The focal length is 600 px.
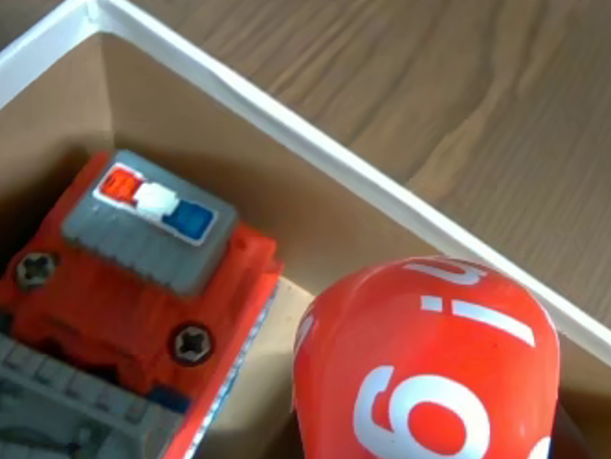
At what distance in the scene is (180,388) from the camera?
156 millimetres

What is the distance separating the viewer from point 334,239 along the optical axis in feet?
0.562

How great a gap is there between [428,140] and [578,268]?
9.3cm

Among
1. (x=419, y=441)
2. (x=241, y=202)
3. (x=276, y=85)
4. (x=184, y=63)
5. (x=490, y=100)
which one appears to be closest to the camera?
(x=419, y=441)

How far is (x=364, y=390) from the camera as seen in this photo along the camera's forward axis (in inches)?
2.81

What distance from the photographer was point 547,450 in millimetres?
70

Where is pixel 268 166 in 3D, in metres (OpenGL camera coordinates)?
(-0.009, 0.016, -0.157)

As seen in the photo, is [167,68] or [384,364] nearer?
[384,364]

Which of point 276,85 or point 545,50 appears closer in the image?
point 276,85

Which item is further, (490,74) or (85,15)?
(490,74)

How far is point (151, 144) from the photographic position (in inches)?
7.07

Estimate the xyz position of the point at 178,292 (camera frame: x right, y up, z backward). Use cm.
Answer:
(-2.8, -1.4, -14.1)

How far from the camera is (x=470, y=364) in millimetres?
70

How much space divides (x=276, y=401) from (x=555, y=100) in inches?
8.00

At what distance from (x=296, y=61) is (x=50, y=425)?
0.174 meters

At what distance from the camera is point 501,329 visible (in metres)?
0.073

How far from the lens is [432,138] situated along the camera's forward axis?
0.267 m

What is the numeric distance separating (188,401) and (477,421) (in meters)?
0.103

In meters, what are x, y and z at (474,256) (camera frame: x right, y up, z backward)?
(0.041, -0.006, -0.140)

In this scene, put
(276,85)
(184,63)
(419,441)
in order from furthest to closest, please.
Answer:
1. (276,85)
2. (184,63)
3. (419,441)

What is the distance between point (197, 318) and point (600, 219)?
8.21 inches

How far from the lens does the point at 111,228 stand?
143mm

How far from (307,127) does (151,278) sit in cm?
4.8
